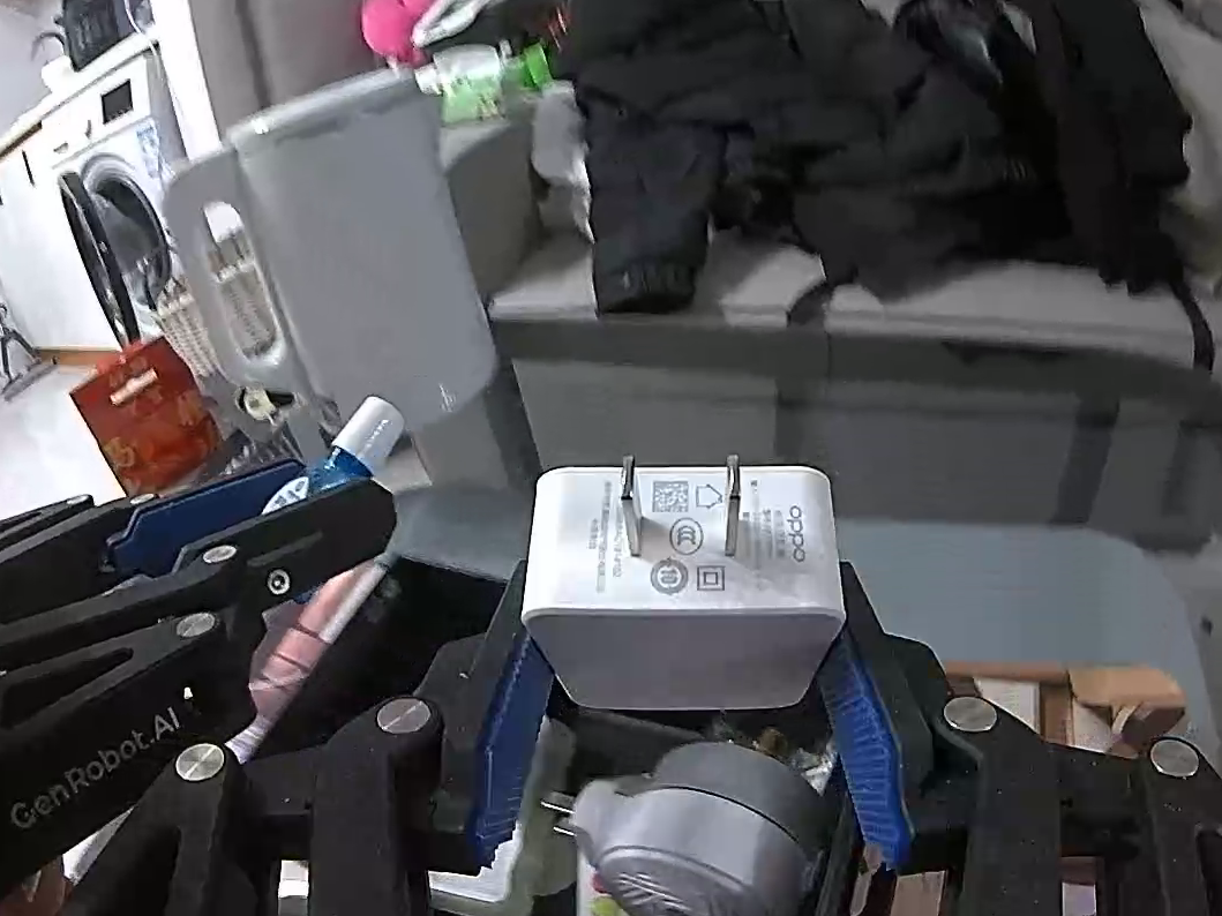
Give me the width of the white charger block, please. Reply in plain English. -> My estimate is 44 mm.
